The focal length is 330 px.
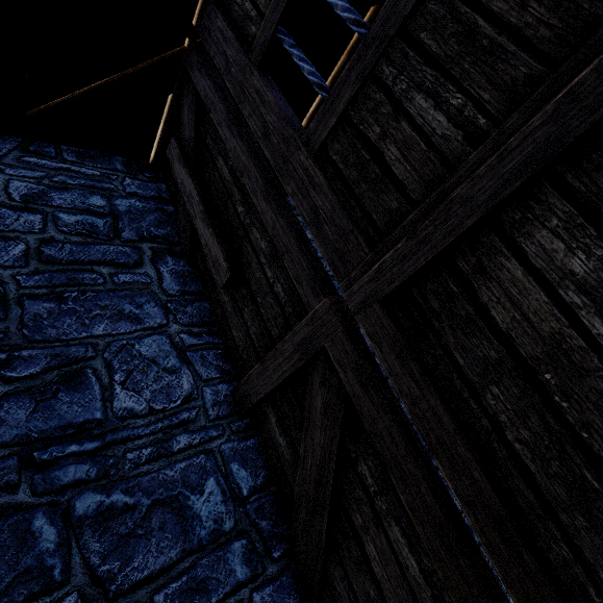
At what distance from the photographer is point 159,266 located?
10.1 feet

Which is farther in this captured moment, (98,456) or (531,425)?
(98,456)

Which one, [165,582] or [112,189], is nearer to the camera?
[165,582]

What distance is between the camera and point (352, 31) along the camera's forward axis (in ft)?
11.7

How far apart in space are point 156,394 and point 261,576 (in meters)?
1.37

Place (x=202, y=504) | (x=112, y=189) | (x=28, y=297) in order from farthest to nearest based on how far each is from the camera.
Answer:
1. (x=112, y=189)
2. (x=28, y=297)
3. (x=202, y=504)

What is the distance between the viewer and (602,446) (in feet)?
3.61

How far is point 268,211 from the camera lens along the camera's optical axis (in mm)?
2242

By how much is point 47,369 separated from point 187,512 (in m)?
1.27

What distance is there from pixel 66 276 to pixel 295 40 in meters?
3.05

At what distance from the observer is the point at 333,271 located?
1849 millimetres

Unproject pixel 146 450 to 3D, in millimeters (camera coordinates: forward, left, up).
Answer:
(2147, 1002, -965)

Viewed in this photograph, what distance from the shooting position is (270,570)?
2.14 meters

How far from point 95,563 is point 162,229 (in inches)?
105

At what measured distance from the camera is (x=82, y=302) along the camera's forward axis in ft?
8.14

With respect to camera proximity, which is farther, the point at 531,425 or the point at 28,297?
the point at 28,297

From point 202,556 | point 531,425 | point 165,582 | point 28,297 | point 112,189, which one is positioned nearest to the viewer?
point 531,425

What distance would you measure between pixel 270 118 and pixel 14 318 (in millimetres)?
2121

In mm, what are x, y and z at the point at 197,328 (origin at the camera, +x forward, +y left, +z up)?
(2896, 900, -235)

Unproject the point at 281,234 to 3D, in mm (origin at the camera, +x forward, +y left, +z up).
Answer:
(2147, 124, 428)

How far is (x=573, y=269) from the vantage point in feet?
3.75

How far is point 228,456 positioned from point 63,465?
3.28ft

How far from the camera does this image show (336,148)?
72.5 inches
